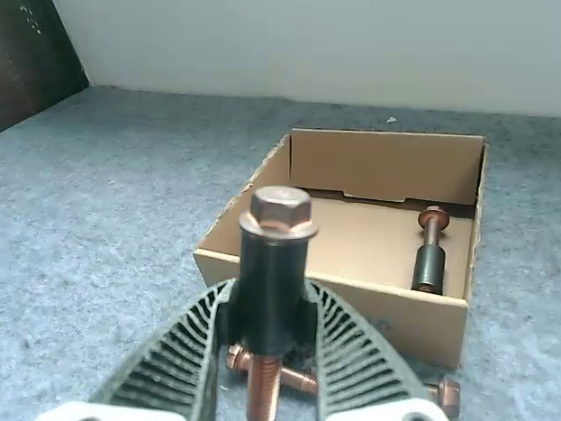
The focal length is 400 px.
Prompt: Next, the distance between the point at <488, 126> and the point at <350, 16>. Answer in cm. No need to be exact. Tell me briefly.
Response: Roughly 18 centimetres.

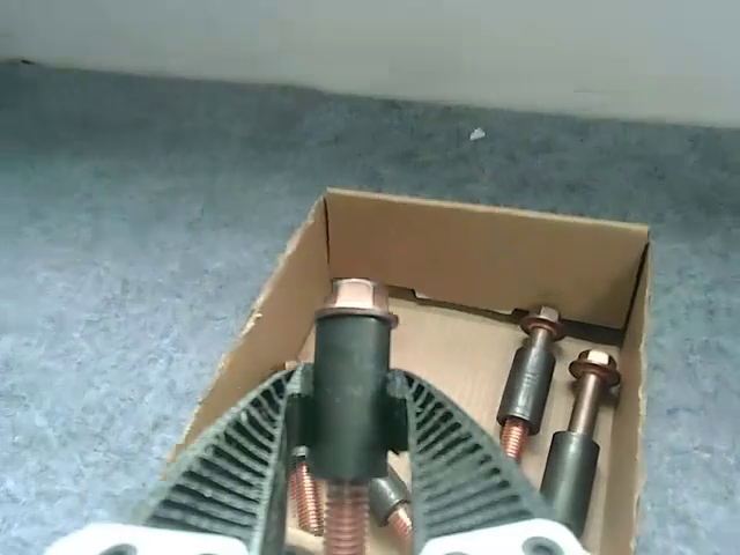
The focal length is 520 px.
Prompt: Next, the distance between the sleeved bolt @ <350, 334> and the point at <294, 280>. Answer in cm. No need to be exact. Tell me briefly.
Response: Roughly 14 centimetres.

